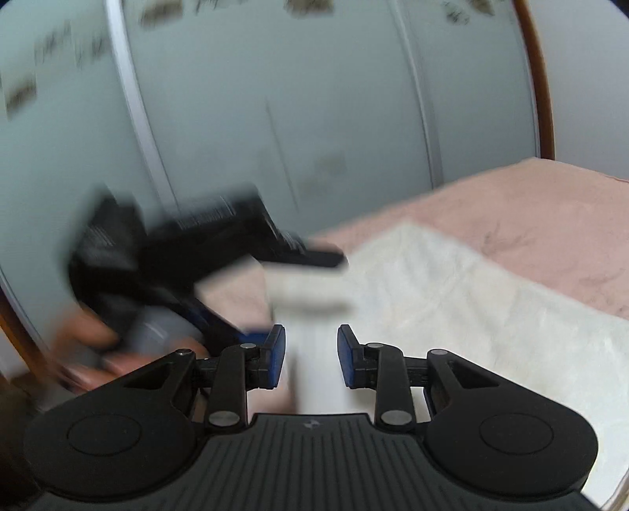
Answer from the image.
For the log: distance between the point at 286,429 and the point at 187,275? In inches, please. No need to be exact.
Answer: My estimate is 6 inches.
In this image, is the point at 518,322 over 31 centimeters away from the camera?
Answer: no
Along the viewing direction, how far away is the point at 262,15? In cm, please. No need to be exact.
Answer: Roughly 53 centimeters from the viewpoint.
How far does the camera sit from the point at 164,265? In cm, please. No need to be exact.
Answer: 17 centimeters from the camera.
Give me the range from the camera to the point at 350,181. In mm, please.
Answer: Its depth is about 779 millimeters.
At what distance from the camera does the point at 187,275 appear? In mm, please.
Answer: Roughly 181 millimeters.
